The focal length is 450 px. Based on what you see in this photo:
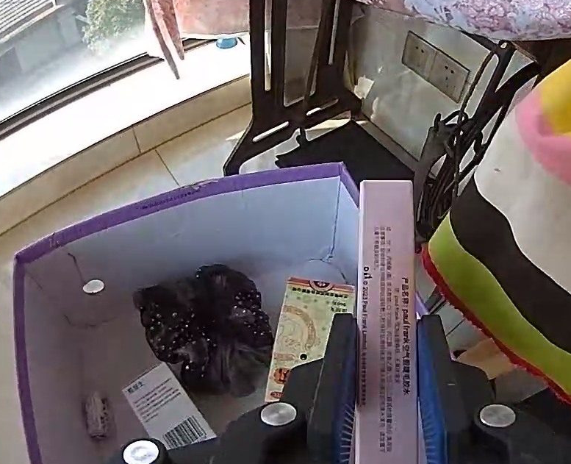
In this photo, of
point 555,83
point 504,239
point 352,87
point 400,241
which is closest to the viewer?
point 400,241

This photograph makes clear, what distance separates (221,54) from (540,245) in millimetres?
1117

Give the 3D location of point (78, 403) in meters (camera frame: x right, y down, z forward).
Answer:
(-0.160, 0.126, 0.297)

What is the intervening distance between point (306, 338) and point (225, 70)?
3.238 ft

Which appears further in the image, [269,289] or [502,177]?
[269,289]

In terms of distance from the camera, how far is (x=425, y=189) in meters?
0.570

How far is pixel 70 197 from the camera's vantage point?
3.350 ft

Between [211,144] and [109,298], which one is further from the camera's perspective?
[211,144]

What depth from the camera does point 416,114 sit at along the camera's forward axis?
977 millimetres

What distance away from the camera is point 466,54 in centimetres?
78.6

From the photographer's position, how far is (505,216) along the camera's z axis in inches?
9.78

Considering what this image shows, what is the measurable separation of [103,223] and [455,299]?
258mm

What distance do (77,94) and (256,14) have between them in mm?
623

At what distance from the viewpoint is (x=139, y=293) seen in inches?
13.26

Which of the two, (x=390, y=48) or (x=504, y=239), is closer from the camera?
(x=504, y=239)

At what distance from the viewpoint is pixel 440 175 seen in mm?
542

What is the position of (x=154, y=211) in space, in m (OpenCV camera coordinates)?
(-0.090, -0.013, 0.300)

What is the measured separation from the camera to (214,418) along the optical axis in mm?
311

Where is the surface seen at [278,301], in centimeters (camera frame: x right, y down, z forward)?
(-0.7, 5.6, 36.8)

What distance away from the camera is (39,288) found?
11.56 inches

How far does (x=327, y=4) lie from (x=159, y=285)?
70.2 cm

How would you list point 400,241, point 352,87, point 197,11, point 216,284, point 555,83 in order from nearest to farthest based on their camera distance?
1. point 400,241
2. point 555,83
3. point 216,284
4. point 197,11
5. point 352,87

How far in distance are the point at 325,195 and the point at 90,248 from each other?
0.176m
